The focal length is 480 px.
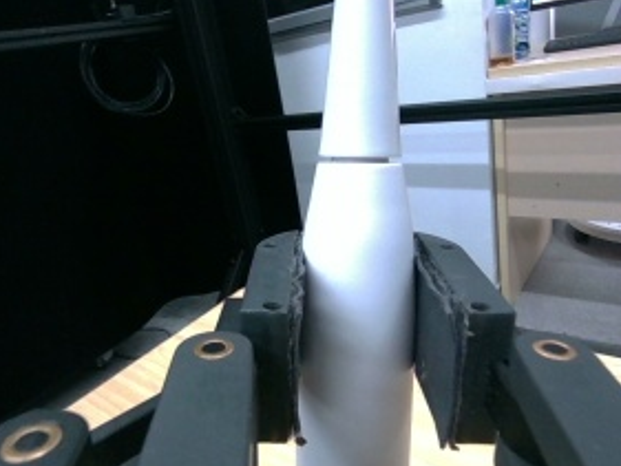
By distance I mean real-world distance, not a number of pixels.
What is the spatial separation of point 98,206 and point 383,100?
4.424 ft

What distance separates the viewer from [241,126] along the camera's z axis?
1439 millimetres

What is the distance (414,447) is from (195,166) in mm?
1336

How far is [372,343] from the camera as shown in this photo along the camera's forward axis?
3.60 inches

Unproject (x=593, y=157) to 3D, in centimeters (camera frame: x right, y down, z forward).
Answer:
(68.2, -18.1, 115.2)

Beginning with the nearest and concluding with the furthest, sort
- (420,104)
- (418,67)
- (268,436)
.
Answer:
(268,436), (420,104), (418,67)

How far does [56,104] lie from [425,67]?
3.124 ft

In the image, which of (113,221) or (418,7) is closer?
(418,7)

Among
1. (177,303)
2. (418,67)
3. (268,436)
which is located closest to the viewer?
(268,436)

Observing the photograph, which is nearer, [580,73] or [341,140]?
[341,140]

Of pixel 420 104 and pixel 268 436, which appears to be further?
pixel 420 104

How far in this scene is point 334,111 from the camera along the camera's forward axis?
93 millimetres

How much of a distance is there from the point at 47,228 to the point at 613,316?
150.5 cm

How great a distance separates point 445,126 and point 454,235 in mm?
317

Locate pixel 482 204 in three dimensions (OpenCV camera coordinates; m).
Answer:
(0.478, -0.079, 1.329)

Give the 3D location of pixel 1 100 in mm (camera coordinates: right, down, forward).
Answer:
(-703, -301, 1093)

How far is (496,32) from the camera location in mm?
1205

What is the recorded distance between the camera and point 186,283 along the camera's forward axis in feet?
5.138

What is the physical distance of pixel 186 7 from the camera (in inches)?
52.14

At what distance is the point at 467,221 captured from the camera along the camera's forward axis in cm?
137.4

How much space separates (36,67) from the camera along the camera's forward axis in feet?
3.777

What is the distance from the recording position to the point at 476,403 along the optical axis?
7.5 centimetres

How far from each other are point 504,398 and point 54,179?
1.323 m
